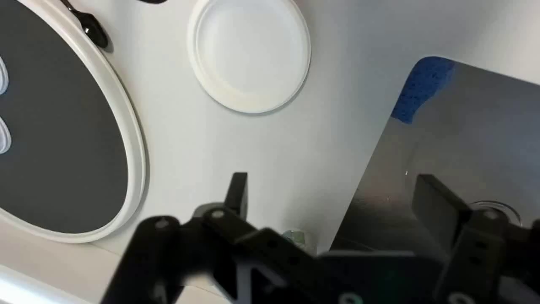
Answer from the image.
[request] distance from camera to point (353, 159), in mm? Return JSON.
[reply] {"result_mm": 401}
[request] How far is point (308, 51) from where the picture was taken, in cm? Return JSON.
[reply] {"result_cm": 34.6}
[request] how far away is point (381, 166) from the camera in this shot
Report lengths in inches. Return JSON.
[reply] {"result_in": 23.1}
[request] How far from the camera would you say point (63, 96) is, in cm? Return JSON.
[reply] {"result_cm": 45.2}
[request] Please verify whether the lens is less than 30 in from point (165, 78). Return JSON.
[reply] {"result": true}
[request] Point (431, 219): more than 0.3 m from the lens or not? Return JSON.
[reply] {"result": false}
